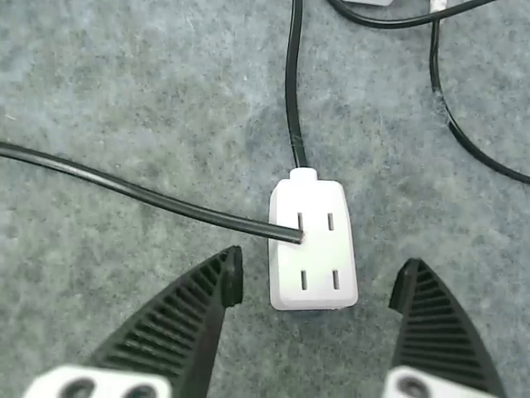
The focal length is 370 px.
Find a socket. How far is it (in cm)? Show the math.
Location: (315, 243)
Edge pixels: (309, 168), (314, 309)
Size in the image = sqrt((314 - 309)^2 + (309 - 168)^2) = 141 px
Physical size: about 5.6 cm
Depth = focal length * physical size / size in the image = 370 * 5.6 / 141 = 14.7 cm
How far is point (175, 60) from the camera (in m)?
0.166
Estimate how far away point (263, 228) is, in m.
0.137
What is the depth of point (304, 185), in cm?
14.8
